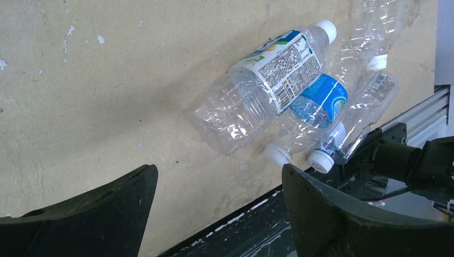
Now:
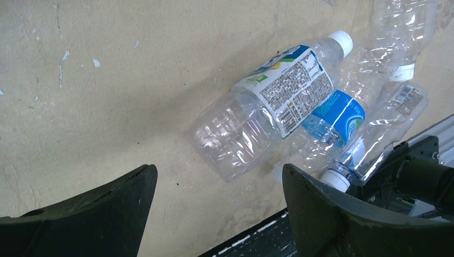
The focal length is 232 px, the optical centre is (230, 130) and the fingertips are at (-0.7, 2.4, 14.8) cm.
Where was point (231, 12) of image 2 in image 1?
out of view
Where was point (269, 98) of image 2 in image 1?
[266, 76]
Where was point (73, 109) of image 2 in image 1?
[77, 84]
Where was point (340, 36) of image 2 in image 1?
[326, 25]
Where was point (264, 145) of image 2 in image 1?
[262, 120]
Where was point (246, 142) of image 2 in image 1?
[246, 115]
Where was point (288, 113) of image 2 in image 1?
[283, 91]
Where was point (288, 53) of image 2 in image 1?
[282, 37]
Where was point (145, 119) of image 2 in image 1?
[147, 97]
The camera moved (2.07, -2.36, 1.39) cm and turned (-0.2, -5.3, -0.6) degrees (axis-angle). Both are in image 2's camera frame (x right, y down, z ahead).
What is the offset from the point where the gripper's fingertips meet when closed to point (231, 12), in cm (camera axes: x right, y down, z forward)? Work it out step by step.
In image 1: out of view, so can't triangulate
Depth by eye ≈ 23.4 cm
Right of the camera ≈ 0.1 cm
Down from the camera ≈ -12.1 cm
From the fingertips = (right, down, depth) - fingertips = (0.1, -12.1, 23.4) - (-0.7, 2.4, 14.8) = (0.8, -14.5, 8.6) cm
Would closing now pinch that exact spot? no
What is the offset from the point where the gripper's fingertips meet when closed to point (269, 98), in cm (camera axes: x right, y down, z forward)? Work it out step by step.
In image 1: (266, 76)
Lens distortion: small
Without the rotation = (266, 76) rotated by (0.2, 5.3, 0.6) degrees = (289, 75)
Disparity in y = 75 - 98 = -23 px
Pixels from centre = 75 - 130 = -55 px
Depth = (focal length * move down - pixels from centre * move ahead) / disparity = (232 * (-2.36) - (-55) * 1.39) / (-23) = (-547.52 - (-76.45)) / (-23) = -471.07 / (-23) = 20.5 cm
Right of the camera = (x - centre x) * depth / focal length = (269 - 230) * 20.5 / 232 = 3.4 cm
Down from the camera = (y - centre y) * depth / focal length = (98 - 130) * 20.5 / 232 = -2.8 cm
From the fingertips = (right, down, depth) - fingertips = (3.4, -2.8, 20.5) - (-0.7, 2.4, 14.8) = (4.1, -5.2, 5.7) cm
Would closing now pinch that exact spot? no
